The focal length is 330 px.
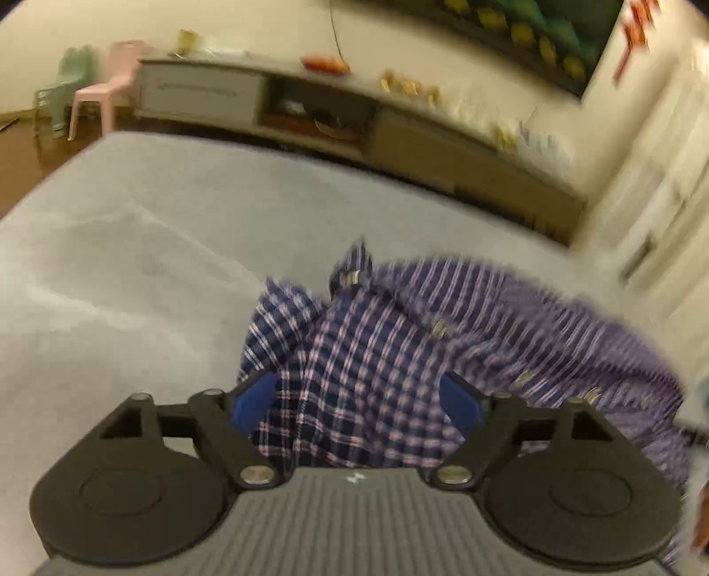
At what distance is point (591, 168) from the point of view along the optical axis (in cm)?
148.5

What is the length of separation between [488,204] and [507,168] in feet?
0.669

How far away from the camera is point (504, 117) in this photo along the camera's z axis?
4.486 feet

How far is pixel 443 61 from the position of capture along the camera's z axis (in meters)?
1.203

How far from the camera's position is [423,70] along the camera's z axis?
4.083 ft

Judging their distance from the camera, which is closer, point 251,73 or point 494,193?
point 251,73

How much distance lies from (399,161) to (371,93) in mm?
313

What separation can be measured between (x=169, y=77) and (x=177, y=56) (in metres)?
0.114

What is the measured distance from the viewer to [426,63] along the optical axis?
1.216 m

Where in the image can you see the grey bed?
(133,266)

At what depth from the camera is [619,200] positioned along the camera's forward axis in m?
1.314

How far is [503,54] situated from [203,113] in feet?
4.441

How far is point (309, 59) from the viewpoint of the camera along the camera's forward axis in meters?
1.136

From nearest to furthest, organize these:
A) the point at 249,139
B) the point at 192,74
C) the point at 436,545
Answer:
the point at 436,545 < the point at 192,74 < the point at 249,139

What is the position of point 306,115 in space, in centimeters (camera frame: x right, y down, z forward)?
(-21.4, -80.4, 127.0)

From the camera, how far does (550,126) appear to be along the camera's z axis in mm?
1360

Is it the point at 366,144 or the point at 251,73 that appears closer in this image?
the point at 251,73

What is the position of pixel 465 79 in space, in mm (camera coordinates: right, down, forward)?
(519, -1048, 1255)
